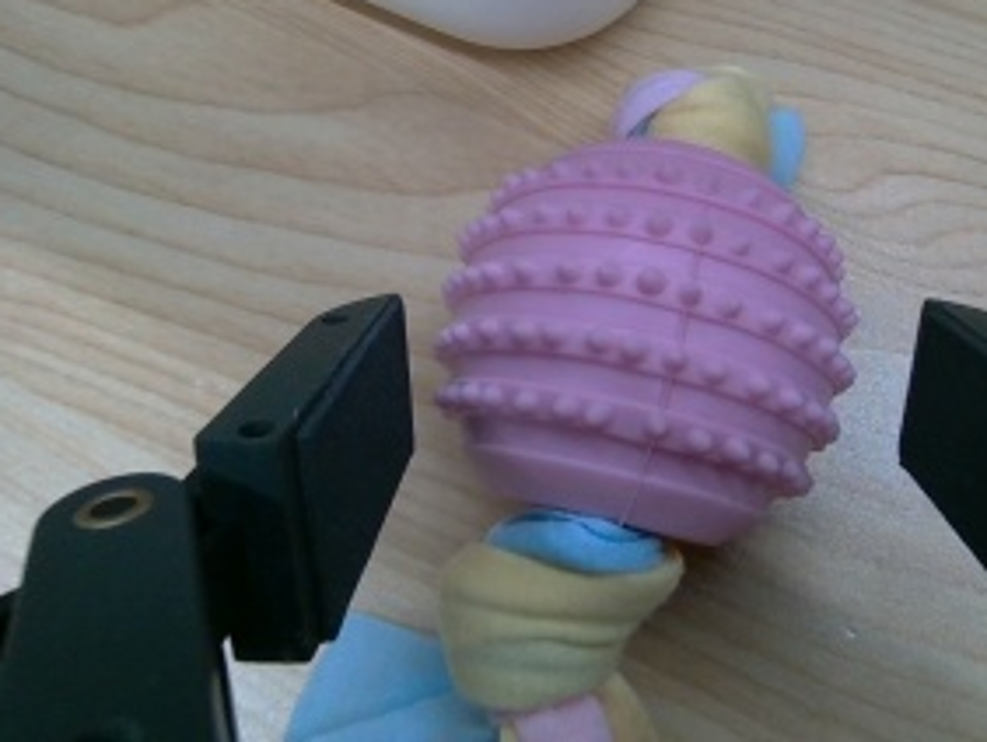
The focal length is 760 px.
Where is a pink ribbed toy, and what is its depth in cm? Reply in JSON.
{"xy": [638, 344], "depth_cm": 8.6}
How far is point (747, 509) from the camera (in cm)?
8.6
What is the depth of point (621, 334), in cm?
8.7
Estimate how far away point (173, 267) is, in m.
0.142
